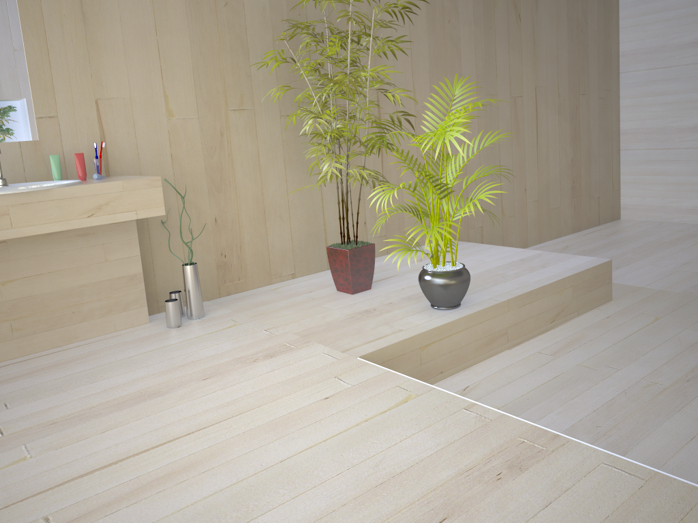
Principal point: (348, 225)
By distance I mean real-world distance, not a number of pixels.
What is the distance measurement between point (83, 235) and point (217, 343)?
0.85 m

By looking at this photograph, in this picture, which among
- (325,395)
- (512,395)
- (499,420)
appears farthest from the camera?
(512,395)

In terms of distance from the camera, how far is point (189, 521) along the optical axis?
1.48 m

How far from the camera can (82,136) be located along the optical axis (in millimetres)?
3005

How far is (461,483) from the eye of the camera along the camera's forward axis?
1545mm

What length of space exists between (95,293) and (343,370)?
1.40 m

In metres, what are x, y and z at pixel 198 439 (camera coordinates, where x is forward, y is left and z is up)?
(1.88, 0.47, -0.67)

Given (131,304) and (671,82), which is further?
(671,82)

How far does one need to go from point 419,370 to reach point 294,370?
2.05 ft

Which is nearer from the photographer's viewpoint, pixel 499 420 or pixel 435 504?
pixel 435 504

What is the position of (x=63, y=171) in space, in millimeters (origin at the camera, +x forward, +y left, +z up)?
(2959, 1402, 262)

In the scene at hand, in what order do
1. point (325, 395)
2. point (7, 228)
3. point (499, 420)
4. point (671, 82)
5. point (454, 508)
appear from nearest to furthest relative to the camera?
point (454, 508) → point (499, 420) → point (325, 395) → point (7, 228) → point (671, 82)

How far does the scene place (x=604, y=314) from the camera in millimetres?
3521

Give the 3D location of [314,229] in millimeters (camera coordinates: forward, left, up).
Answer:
(3952, 225, -30)

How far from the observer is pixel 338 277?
3.44 m

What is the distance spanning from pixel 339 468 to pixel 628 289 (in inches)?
117

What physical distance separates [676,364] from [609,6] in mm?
4512

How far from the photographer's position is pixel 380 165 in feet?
14.0

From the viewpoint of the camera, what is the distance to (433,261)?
2983 millimetres

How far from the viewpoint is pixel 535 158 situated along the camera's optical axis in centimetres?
546

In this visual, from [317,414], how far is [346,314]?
3.52ft

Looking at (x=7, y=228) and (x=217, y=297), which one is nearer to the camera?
(x=7, y=228)

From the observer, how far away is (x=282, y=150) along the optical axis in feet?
12.3
